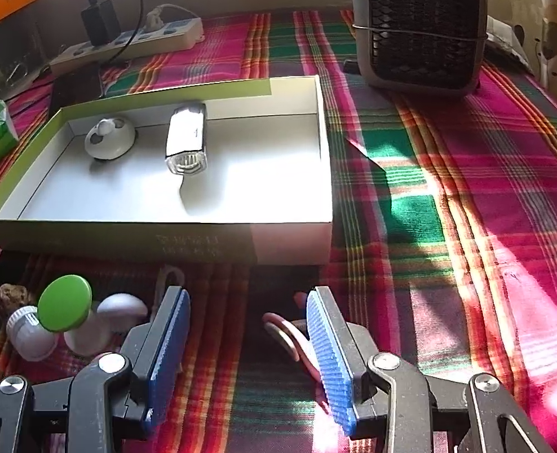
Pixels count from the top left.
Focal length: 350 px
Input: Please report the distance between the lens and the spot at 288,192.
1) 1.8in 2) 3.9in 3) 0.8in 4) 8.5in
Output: 4
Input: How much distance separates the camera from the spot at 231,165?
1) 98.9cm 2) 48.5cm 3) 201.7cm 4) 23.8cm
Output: 4
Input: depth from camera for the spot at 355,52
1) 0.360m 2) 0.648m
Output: 1
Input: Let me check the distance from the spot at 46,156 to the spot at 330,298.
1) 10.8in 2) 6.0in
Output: 1
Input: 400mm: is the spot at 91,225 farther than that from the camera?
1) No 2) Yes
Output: 1
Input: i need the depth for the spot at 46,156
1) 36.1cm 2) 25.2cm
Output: 2
